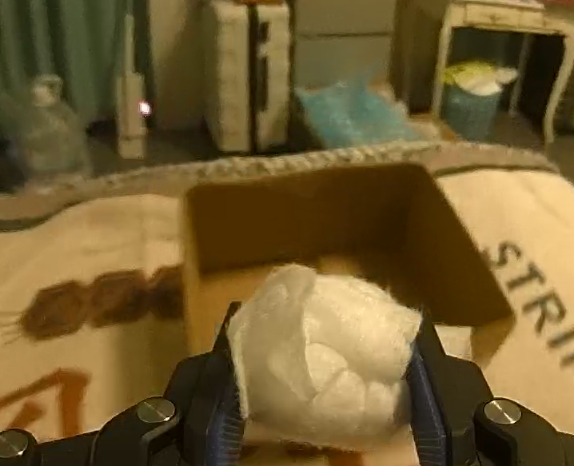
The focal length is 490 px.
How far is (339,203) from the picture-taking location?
0.44 meters

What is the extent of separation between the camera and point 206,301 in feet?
1.44

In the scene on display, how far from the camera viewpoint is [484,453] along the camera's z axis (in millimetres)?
72

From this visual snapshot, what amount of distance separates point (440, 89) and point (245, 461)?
1.87 m

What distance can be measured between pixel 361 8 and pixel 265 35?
0.38 meters

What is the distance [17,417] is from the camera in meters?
0.35

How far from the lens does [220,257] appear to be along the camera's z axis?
454 millimetres

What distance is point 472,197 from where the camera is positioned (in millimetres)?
564

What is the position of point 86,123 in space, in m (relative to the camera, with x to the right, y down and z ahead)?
(-0.926, -0.485, 2.097)

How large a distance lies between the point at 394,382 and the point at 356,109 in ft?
5.00

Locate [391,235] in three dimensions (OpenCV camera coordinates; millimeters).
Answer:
(104, 3, 486)

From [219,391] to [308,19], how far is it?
68.40 inches

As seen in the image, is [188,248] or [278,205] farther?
[278,205]

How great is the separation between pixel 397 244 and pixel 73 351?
328 mm

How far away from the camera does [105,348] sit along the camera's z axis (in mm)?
405

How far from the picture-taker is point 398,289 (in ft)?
1.50

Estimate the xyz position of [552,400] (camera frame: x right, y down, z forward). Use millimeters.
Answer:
(221, 146, 358)

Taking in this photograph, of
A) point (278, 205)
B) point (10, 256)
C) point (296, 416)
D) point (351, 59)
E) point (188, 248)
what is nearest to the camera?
point (296, 416)

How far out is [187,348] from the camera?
0.41 m

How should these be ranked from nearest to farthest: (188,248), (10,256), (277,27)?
(188,248) < (10,256) < (277,27)

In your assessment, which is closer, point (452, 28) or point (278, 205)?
point (278, 205)

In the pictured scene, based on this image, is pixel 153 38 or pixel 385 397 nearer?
pixel 385 397

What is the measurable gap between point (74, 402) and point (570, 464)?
0.39 metres
